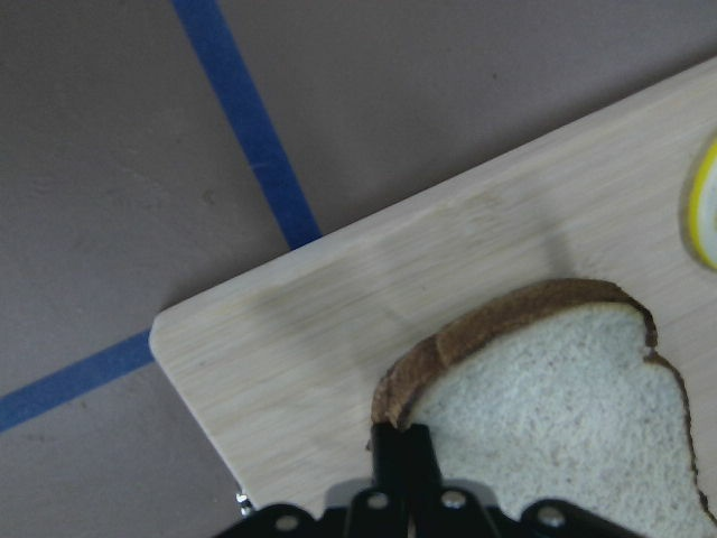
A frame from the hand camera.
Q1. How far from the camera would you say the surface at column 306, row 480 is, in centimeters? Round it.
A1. 16 centimeters

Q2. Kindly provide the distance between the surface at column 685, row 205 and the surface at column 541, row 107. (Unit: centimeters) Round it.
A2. 5 centimeters

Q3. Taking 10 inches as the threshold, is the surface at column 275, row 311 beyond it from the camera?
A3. No

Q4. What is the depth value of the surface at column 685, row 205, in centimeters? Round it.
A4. 16 centimeters

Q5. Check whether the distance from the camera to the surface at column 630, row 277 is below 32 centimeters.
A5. Yes

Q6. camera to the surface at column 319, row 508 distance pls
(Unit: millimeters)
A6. 166 millimeters

